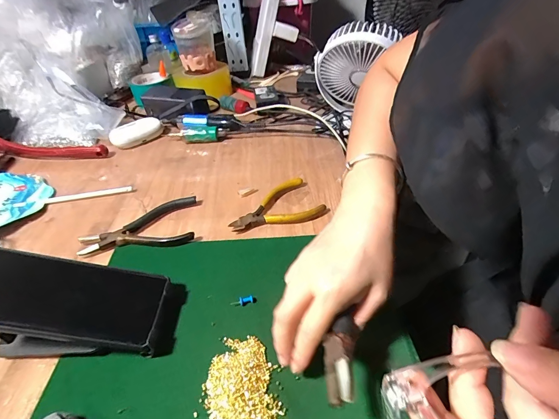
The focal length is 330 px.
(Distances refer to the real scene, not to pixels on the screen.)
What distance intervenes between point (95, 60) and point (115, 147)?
0.942 ft

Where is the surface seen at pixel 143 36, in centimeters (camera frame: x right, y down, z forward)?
(-34.0, -43.3, 82.1)

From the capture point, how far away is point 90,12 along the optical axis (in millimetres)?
739

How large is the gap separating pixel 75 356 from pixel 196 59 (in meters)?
0.576

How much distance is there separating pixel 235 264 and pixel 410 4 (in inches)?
28.05

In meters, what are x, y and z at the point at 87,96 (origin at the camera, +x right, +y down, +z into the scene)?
(-0.325, -0.191, 0.554)

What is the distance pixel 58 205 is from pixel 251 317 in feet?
1.122

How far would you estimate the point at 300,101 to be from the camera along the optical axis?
689 millimetres

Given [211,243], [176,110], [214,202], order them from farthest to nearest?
1. [176,110]
2. [214,202]
3. [211,243]

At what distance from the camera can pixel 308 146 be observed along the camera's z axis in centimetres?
54.6

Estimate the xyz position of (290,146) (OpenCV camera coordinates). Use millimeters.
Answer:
(18, -105, 551)

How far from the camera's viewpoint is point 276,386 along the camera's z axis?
265mm

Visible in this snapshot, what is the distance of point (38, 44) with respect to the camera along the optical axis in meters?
0.663

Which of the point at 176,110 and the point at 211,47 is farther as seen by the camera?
the point at 211,47

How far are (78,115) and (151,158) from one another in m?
0.174

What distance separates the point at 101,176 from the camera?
0.519 metres

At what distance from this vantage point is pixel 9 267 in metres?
0.293

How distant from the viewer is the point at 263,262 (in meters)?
0.363

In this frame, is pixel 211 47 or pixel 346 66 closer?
pixel 346 66

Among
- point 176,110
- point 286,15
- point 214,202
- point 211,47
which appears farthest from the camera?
point 286,15

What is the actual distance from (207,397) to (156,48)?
2.538 ft

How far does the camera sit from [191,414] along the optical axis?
0.255m

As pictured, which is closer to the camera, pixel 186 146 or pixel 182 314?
pixel 182 314
